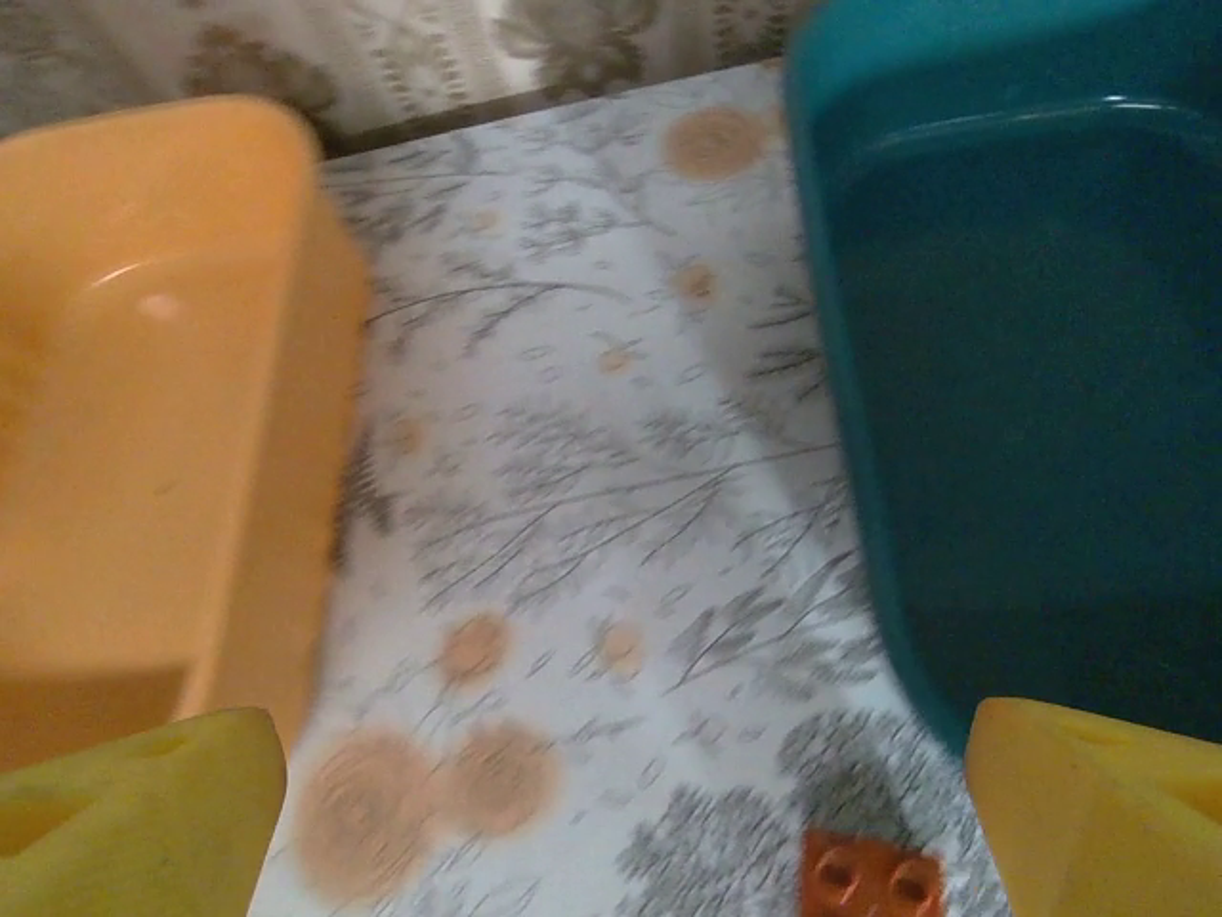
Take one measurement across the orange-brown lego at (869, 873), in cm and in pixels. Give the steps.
True span ~ 3.4 cm
Edge pixels: (799, 873), (944, 873)
Apparent span = 944 - 799 = 145 px
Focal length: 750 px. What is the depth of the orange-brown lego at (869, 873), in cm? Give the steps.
Depth = focal length * true span / apparent span = 750 * 3.4 / 145 = 17.6 cm
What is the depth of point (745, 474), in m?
0.236
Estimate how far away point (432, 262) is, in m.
0.295
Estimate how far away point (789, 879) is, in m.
0.190
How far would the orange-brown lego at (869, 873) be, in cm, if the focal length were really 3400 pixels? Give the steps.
Depth = focal length * true span / apparent span = 3400 * 3.4 / 145 = 79.7 cm
